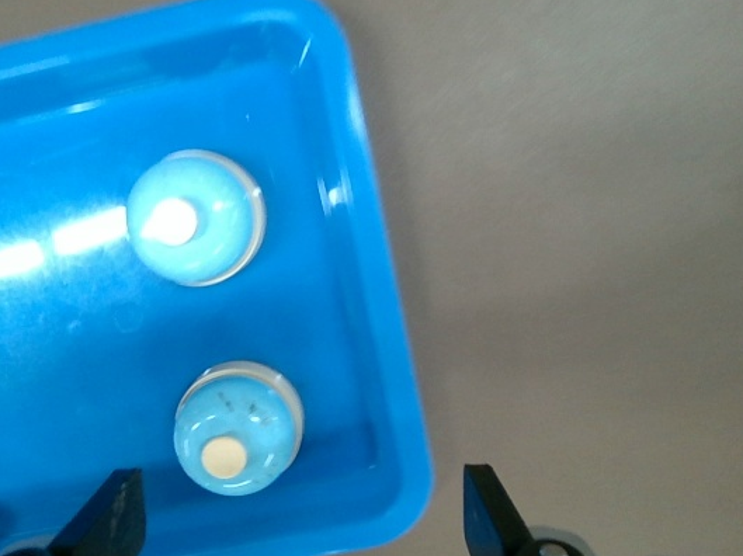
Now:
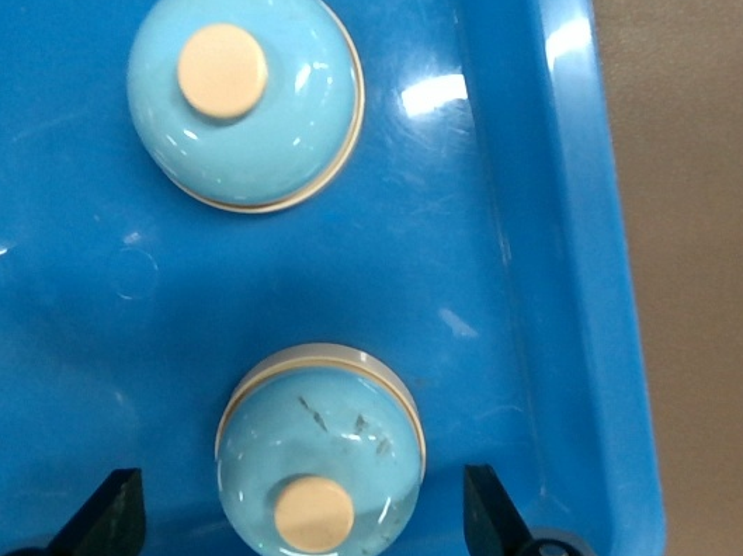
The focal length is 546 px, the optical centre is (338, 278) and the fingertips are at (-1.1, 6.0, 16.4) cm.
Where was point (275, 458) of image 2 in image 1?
[205, 427]
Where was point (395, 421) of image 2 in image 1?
[275, 406]
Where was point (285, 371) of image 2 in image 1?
[215, 378]
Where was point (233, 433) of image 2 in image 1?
[183, 414]
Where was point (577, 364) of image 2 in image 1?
[378, 373]
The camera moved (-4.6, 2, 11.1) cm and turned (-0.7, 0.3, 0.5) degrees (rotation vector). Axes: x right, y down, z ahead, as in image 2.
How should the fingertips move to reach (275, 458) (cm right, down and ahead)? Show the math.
In image 1: (205, 427)
Lens distortion: small
With the camera's turn undone = (205, 427) rotated by (0.7, -0.3, -0.5) degrees = (204, 421)
Disparity in x = 204 − 275 = -71 px
Pixels from centre = 204 − 338 = -134 px
Depth = (focal length × move right − pixels from centre × move ahead) / disparity = (546 × (-4.6) − (-134) × 11.1) / (-71) = (-2511.6 − (-1487.4)) / (-71) = -1024.2 / (-71) = 14.4 cm
Right of the camera = (x − centre x) × depth / focal length = (275 − 338) × 14.4 / 546 = -1.7 cm
Down from the camera = (y − centre y) × depth / focal length = (458 − 278) × 14.4 / 546 = 4.7 cm
Offset = (right, down, depth) − fingertips = (-1.7, 4.7, 14.4) − (-1.1, 6.0, 16.4) = (-0.6, -1.3, -2.0) cm
If I closed now, would that point be between the fingertips? maybe
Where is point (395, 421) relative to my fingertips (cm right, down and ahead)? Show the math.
In image 1: (275, 406)
Lens distortion: small
With the camera's turn undone = (275, 406) rotated by (0.7, -0.3, -0.5) degrees = (273, 400)
Disparity in x = 273 − 395 = -122 px
Pixels from centre = 273 − 338 = -65 px
Depth = (focal length × move right − pixels from centre × move ahead) / disparity = (546 × (-4.6) − (-65) × 11.1) / (-122) = (-2511.6 − (-721.5)) / (-122) = -1790.1 / (-122) = 14.7 cm
Right of the camera = (x − centre x) × depth / focal length = (395 − 338) × 14.7 / 546 = 1.5 cm
Down from the camera = (y − centre y) × depth / focal length = (421 − 278) × 14.7 / 546 = 3.8 cm
Offset = (right, down, depth) − fingertips = (1.5, 3.8, 14.7) − (-1.1, 6.0, 16.4) = (2.6, -2.2, -1.7) cm
If I closed now, would that point be between the fingertips? no
